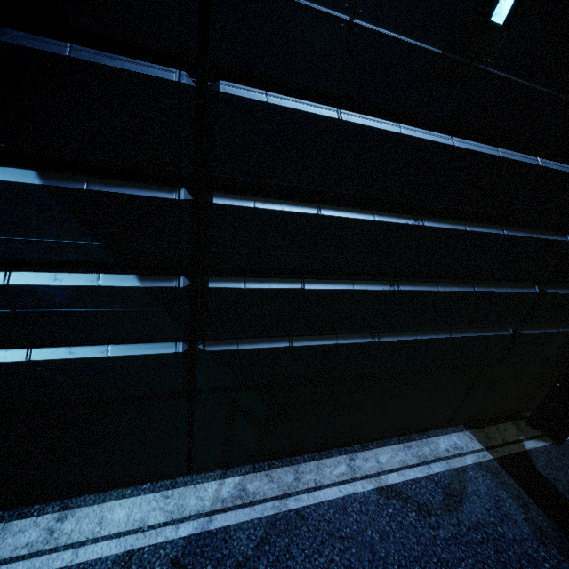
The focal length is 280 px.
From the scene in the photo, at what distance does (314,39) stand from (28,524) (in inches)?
283

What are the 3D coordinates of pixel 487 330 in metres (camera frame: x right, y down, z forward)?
(3.79, 0.85, 5.30)

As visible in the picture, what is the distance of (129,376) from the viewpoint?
351 cm

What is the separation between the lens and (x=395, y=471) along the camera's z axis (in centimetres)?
580

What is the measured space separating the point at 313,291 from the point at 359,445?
14.5 ft

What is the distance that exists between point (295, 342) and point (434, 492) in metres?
4.51

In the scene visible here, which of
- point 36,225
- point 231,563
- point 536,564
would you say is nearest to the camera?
point 36,225

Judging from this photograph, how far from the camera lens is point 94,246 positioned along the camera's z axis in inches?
107

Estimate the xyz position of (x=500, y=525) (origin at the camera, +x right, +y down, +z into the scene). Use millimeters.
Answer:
(3962, 4418, 5207)

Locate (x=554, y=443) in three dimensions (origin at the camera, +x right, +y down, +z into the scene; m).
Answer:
(6.78, 3.99, 7.15)

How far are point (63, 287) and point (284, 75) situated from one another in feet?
9.76

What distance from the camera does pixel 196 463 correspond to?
4973mm

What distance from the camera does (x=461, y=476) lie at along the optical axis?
234 inches

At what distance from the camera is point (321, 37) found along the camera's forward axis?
2635 mm

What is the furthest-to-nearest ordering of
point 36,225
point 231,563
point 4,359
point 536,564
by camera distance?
1. point 536,564
2. point 231,563
3. point 4,359
4. point 36,225

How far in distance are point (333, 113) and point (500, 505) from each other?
298 inches

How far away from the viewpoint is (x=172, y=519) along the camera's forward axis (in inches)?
177

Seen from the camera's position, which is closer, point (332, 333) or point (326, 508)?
point (332, 333)

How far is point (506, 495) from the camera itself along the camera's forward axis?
5734 millimetres

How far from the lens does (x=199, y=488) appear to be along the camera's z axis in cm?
495

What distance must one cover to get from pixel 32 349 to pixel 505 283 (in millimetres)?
6856

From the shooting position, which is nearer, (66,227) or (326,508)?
(66,227)

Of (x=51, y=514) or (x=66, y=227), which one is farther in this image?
(x=51, y=514)
